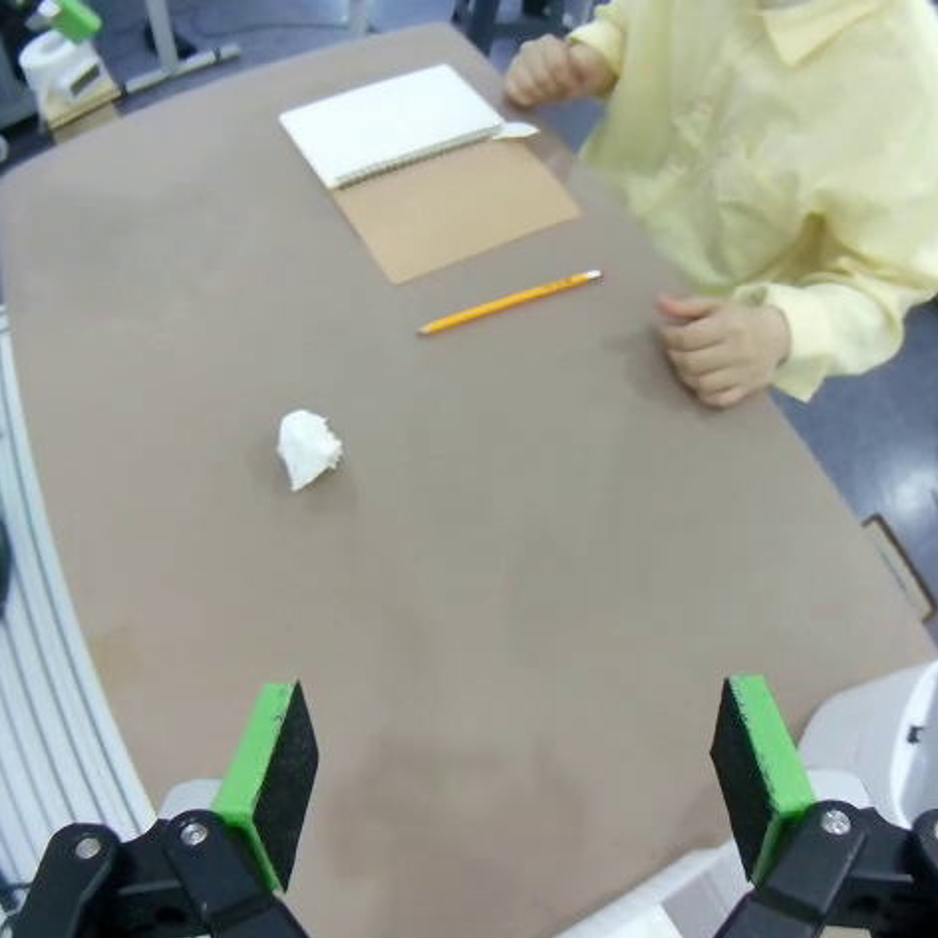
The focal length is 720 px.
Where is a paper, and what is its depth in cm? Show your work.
Pixel: (311, 452)
Edge pixels: (282, 459), (329, 429)
Span in the image = sqrt((329 - 282)^2 + (459 - 429)^2) = 56 px
Real span: about 4.1 cm
Depth = focal length * real span / span in the image = 720 * 4.1 / 56 = 52.7 cm
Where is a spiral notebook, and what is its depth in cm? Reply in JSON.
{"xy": [416, 167], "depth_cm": 66.7}
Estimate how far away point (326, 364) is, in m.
0.567
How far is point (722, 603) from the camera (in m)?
0.536
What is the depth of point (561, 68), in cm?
67.1
